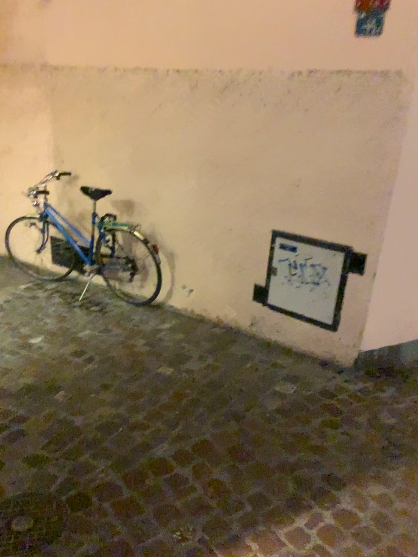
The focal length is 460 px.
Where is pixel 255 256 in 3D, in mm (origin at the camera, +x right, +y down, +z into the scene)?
(314, -106, 3129)

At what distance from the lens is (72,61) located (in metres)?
3.89

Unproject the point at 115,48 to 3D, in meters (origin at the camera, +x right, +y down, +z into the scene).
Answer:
(-0.71, -1.72, 3.55)

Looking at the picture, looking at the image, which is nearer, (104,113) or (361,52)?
(361,52)

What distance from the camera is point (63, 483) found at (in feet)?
5.77

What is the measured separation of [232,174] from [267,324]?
104 cm

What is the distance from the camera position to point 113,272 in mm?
4090

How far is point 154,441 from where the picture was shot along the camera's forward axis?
203 centimetres

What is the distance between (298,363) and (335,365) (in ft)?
0.73

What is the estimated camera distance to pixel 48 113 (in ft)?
14.0

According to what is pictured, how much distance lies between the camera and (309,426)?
87.0 inches

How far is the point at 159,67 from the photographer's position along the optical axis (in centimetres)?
333

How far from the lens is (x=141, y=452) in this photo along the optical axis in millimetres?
1955

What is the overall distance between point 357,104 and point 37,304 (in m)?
2.72

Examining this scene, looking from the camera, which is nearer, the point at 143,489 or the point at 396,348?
the point at 143,489

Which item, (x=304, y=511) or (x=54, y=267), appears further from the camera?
(x=54, y=267)

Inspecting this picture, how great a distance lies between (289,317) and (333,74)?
1484mm

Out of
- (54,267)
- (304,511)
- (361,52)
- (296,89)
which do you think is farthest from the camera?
(54,267)

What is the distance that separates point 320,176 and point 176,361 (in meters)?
1.39

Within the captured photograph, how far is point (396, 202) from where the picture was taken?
2.47 metres

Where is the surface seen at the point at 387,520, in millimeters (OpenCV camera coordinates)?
(662, 915, 1713)

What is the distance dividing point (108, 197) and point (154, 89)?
99cm

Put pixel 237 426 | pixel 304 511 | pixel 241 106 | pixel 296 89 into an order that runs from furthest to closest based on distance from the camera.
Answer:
pixel 241 106 > pixel 296 89 > pixel 237 426 > pixel 304 511
